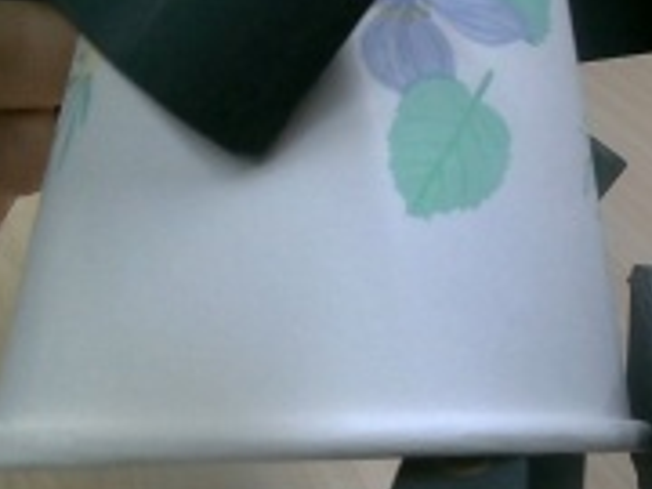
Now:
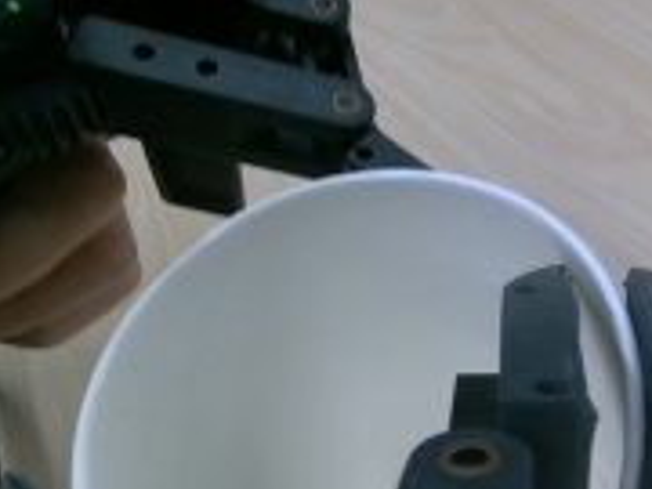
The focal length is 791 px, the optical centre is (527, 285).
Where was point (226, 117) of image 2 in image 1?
moved
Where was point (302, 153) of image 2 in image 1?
moved
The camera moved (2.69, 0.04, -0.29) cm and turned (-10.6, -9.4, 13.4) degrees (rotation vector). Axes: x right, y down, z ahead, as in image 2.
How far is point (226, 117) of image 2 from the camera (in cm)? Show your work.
In image 1: it moved, so can't triangulate
Estimated depth ≈ 13.4 cm
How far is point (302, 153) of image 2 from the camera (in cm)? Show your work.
In image 1: it moved, so can't triangulate
Estimated depth ≈ 14.2 cm
